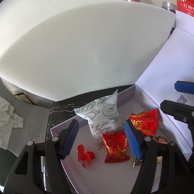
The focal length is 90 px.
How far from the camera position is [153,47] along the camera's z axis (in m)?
0.159

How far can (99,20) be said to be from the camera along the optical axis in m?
0.097

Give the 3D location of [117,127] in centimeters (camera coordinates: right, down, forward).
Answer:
(3.8, 5.8, 16.3)

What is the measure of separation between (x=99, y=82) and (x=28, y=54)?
0.180 m

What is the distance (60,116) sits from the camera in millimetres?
252

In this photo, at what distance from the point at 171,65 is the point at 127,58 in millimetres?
103

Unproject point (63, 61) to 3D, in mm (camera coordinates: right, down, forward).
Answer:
(-59, -62, 145)

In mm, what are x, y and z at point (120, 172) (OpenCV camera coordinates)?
(47, 159, 140)

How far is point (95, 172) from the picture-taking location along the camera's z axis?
14.7 centimetres

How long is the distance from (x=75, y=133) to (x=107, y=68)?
151 millimetres

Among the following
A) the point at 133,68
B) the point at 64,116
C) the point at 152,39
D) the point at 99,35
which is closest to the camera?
the point at 99,35

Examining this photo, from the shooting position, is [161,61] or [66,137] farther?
[161,61]

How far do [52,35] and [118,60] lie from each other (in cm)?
13.8

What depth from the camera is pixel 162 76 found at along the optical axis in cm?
15.8

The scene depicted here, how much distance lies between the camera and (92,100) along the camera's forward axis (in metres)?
0.267

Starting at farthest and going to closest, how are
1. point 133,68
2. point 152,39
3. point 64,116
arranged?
point 64,116
point 133,68
point 152,39

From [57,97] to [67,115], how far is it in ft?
0.192

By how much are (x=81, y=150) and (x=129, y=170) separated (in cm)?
11.1

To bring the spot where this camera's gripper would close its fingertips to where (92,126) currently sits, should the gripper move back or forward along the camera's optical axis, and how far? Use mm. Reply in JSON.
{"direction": "forward", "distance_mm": 28}

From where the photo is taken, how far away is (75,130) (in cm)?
10.1

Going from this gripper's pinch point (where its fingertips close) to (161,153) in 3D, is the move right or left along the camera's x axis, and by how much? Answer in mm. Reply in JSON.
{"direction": "right", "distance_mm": 50}

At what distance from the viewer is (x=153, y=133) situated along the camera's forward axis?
0.146 metres

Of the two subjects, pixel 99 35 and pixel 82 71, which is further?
pixel 82 71

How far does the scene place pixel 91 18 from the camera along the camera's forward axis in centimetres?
9.1

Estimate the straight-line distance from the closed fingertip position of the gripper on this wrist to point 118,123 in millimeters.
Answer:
49

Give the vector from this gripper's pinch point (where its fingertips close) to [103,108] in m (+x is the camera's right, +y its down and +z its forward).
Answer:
(0.004, -0.012, 0.027)

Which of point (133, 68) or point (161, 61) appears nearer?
point (161, 61)
